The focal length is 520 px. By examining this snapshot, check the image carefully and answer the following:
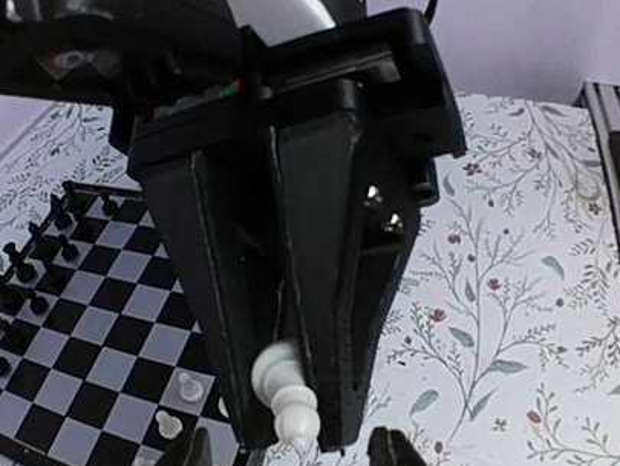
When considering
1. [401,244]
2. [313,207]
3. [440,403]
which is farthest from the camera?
[440,403]

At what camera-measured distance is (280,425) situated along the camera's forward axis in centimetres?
10.8

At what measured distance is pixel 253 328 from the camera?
140mm

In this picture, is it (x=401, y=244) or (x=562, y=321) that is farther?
(x=562, y=321)

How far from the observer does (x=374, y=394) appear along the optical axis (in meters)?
0.350

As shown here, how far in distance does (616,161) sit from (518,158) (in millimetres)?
110

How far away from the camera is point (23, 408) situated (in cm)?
33.4

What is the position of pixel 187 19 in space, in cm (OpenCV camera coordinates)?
(-2.0, -3.5, 7.9)

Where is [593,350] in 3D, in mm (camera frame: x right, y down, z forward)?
(214, 92, 351)

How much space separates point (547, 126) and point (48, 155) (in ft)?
1.943

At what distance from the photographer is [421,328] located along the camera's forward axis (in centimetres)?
38.3

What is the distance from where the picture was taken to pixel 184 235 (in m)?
0.133

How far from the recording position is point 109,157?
566 millimetres

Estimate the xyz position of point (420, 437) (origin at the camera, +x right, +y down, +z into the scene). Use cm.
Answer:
(7.3, 13.6, 32.5)

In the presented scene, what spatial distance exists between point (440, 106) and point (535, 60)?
56.7cm

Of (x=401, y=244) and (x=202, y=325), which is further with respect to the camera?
(x=401, y=244)

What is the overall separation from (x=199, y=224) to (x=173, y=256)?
1.2 centimetres

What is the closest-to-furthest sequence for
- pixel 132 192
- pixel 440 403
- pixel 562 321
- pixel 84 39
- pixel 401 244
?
pixel 84 39 → pixel 401 244 → pixel 440 403 → pixel 562 321 → pixel 132 192

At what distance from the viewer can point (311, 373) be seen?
11.9 cm

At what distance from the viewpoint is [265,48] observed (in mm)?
131

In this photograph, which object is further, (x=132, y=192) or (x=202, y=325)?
(x=132, y=192)

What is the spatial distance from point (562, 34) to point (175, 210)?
0.607 m

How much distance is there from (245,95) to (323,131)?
0.083 ft
